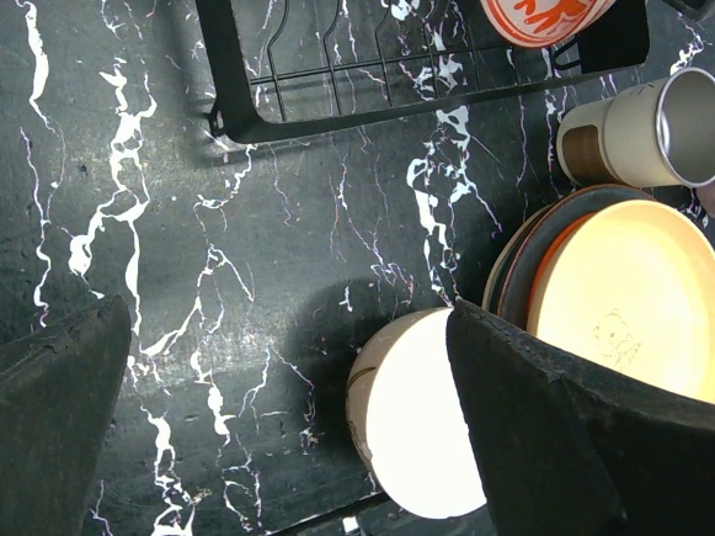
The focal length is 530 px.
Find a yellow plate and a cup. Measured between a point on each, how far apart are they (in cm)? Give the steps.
Yellow plate: at (633, 302), depth ≈ 38.2 cm
Cup: at (647, 138), depth ≈ 33.6 cm
Offset across the image ≈ 11.1 cm
Depth offset = 38.2 - 33.6 = 4.6 cm
Straight-line distance = √(offset across the image² + depth offset²) = √(11.1² + 4.6²) = 12.0 cm
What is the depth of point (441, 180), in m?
0.366
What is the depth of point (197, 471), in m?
0.304
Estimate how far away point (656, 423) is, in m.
0.065
